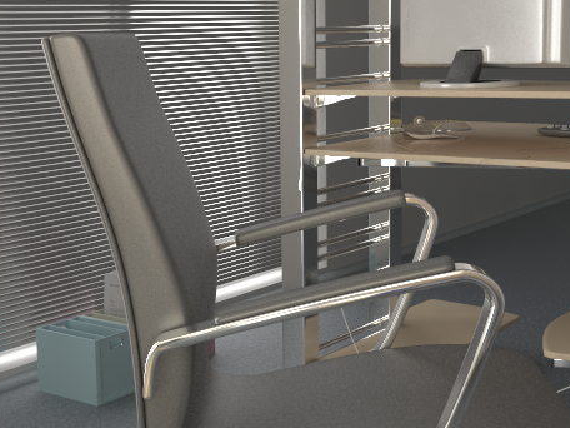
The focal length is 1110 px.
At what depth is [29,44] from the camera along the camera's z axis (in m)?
3.37

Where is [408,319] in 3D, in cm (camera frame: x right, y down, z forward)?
(38, 33, 355)

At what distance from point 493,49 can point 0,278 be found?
159cm

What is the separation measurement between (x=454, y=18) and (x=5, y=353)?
5.64 ft

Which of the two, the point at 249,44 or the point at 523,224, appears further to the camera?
the point at 523,224

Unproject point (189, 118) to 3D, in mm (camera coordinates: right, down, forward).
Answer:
(-349, -350, 4040)

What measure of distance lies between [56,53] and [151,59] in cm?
263

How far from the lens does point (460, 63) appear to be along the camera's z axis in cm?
287

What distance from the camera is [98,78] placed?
1256 millimetres

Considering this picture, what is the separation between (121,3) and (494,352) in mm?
2312

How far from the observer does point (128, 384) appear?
3241 mm

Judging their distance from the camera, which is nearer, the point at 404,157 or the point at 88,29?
the point at 404,157

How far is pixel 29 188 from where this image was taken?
11.2ft

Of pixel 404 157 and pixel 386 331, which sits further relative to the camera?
pixel 404 157

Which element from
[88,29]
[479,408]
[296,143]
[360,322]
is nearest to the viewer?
[479,408]

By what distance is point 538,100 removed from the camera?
648cm

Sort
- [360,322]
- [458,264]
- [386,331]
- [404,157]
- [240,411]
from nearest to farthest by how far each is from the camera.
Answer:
[458,264]
[240,411]
[386,331]
[404,157]
[360,322]

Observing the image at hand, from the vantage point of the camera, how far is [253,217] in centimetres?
442

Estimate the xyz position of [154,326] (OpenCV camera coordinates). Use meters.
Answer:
(-0.15, 0.13, 1.29)

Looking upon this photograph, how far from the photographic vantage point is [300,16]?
9.62 ft

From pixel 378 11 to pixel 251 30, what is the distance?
106 cm

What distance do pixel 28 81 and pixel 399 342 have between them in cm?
137

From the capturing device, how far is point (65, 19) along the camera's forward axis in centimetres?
348
